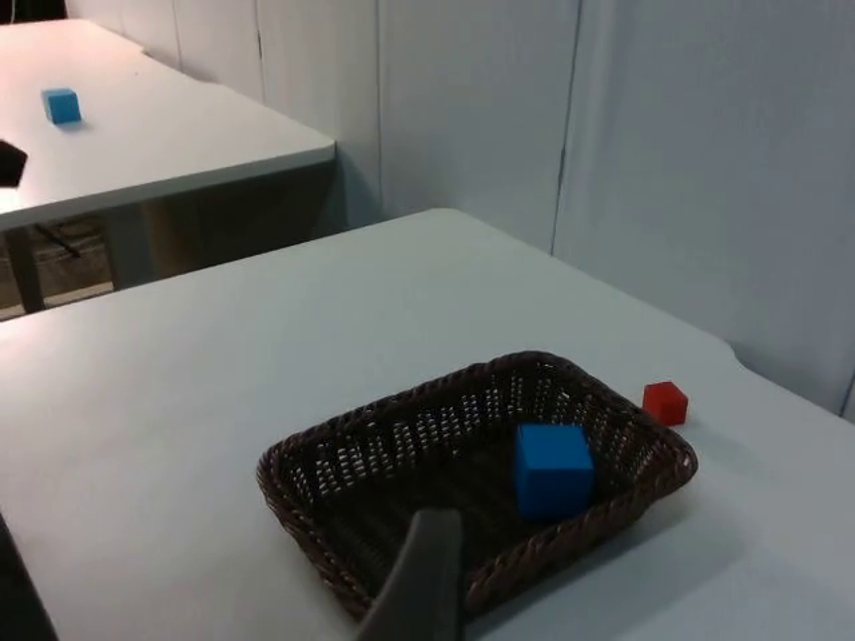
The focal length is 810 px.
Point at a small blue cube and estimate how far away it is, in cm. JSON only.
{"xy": [60, 103], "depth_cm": 142.5}
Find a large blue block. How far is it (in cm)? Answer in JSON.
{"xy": [555, 469], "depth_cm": 58.7}
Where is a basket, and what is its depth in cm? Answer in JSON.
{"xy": [335, 461], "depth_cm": 61.8}
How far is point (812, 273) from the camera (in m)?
0.772
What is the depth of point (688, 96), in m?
0.818
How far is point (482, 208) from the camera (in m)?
1.127
